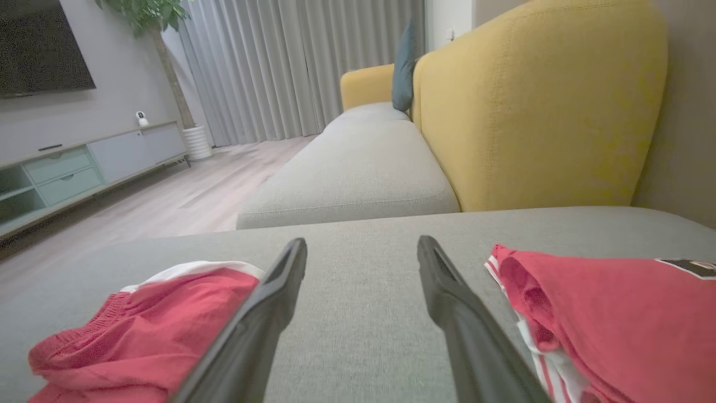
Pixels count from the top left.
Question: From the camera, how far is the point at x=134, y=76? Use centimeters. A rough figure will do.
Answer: approx. 269 centimeters

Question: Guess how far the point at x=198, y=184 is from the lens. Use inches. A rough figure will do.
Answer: approx. 89 inches

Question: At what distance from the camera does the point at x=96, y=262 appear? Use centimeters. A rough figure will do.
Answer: approx. 47 centimeters

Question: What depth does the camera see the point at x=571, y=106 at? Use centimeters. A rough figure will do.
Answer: approx. 44 centimeters

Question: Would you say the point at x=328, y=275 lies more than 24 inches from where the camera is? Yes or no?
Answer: no

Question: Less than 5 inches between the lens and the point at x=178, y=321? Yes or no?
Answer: no

